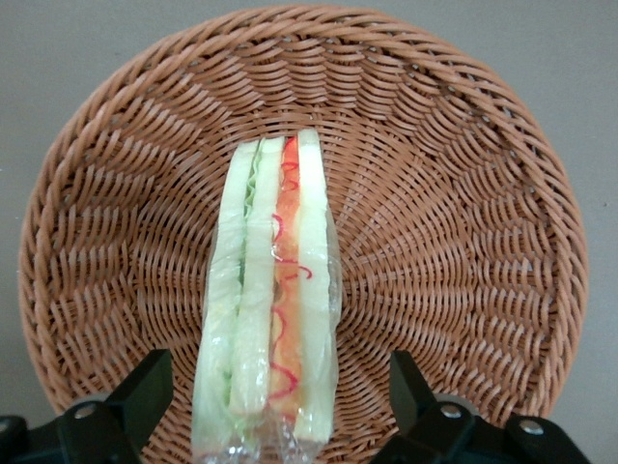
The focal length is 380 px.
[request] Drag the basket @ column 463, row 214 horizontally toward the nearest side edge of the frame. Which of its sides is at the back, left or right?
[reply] left
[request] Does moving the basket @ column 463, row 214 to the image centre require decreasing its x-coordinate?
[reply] yes
